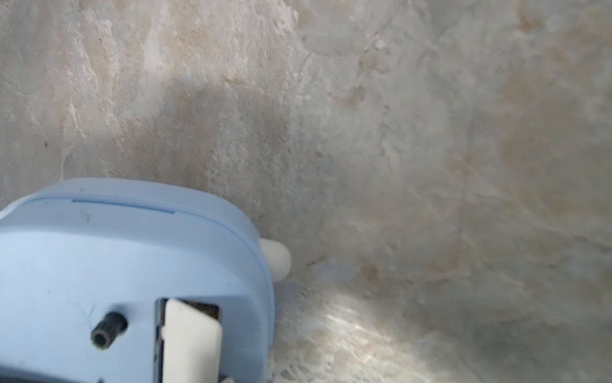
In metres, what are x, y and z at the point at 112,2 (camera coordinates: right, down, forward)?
(-0.081, -0.074, 0.152)

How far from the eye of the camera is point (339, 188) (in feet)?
0.422

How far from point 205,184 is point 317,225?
0.150 ft

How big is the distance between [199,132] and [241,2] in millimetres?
45

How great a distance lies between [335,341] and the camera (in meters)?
0.135

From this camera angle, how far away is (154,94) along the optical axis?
150 millimetres

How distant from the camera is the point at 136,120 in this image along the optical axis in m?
0.155

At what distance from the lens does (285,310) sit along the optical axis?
0.140m

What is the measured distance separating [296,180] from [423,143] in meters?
0.040

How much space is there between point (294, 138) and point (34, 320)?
9.1cm

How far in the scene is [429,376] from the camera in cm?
12.6

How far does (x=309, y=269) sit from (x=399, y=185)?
0.039m

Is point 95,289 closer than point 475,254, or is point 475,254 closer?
point 95,289

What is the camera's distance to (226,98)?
5.47 inches

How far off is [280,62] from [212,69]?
0.027 meters

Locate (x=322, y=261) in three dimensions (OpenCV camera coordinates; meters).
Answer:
(0.004, 0.022, 0.133)

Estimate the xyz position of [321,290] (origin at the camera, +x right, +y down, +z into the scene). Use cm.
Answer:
(0.4, 3.1, 13.5)

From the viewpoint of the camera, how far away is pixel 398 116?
0.395 ft

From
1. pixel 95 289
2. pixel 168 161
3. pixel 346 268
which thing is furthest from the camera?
pixel 168 161

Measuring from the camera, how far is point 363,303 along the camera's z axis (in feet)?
0.428

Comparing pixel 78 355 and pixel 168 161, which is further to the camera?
pixel 168 161

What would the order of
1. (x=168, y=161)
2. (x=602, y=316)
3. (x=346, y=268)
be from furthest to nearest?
1. (x=168, y=161)
2. (x=346, y=268)
3. (x=602, y=316)

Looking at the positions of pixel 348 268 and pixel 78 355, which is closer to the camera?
pixel 78 355
